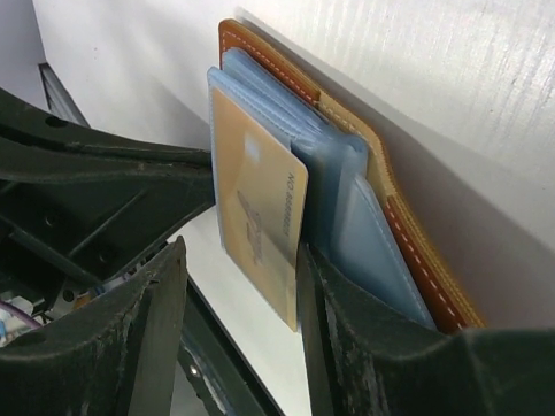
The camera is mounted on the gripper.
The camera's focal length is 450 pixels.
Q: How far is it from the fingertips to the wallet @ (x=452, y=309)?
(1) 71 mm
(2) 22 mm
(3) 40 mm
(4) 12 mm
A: (1) 71 mm
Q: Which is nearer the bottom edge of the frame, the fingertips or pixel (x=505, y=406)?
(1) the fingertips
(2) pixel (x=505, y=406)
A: (2) pixel (x=505, y=406)
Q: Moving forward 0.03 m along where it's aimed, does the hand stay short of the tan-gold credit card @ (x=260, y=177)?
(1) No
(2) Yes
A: (1) No
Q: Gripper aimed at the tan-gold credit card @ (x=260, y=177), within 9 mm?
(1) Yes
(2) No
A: (2) No
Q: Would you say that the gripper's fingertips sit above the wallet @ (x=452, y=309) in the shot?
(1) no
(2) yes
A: (2) yes
